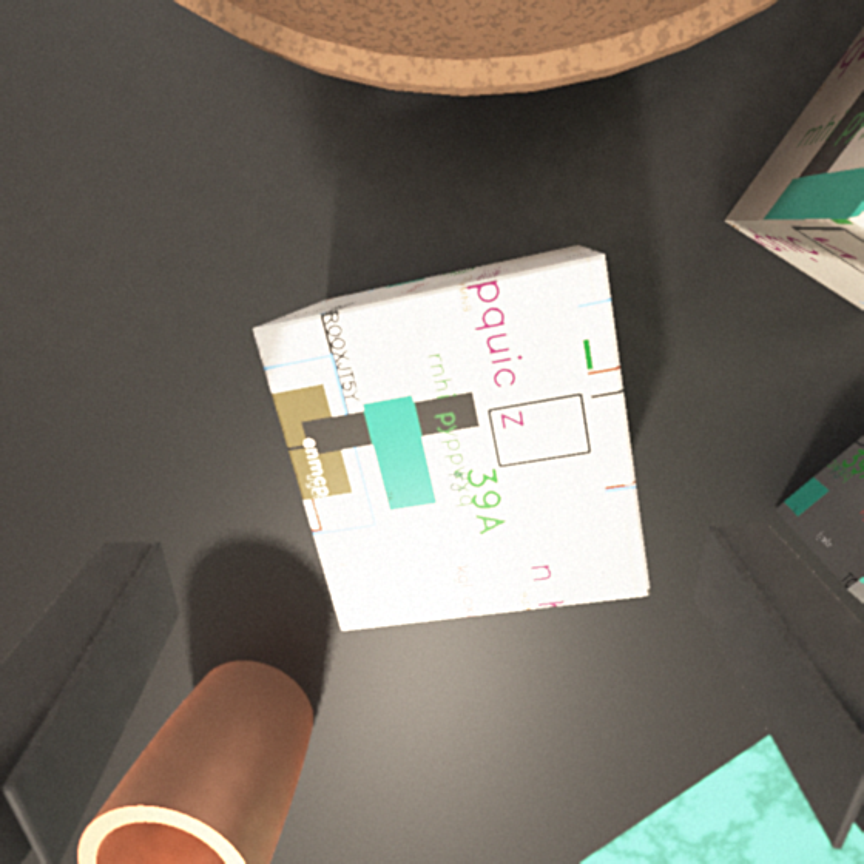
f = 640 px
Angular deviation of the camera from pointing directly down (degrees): 19°
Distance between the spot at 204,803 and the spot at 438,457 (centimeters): 12 cm
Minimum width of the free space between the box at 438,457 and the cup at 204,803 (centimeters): 7 cm
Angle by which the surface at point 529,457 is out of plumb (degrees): 90°
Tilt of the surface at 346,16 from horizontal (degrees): 52°
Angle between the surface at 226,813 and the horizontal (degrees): 90°
